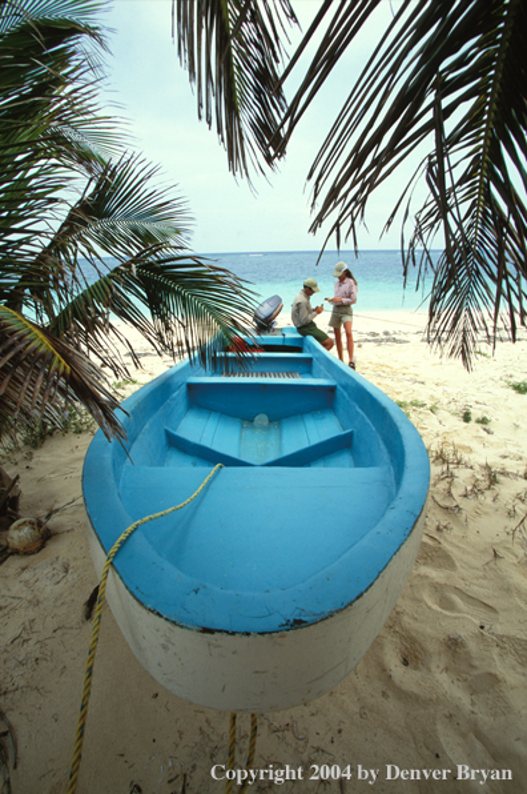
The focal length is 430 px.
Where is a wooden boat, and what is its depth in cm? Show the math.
Location: (258, 524)
Edges: (200, 702), (317, 345)
Apparent size = √((317 − 200)² + (702 − 345)²) = 376 px
Real size ≈ 194.8 cm
Distance from the camera = focal length × real size / apparent size = 430 × 194.8 / 376 = 222.8 cm
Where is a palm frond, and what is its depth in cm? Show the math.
Location: (159, 311)
Edges: (49, 327), (252, 300)
Apparent size = √((252 − 49)² + (327 − 300)²) = 205 px
Real size ≈ 138.7 cm
Distance from the camera = focal length × real size / apparent size = 430 × 138.7 / 205 = 290.9 cm
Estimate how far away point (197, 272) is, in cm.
287.5
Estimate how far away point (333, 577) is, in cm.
185.0
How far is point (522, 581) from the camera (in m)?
2.82
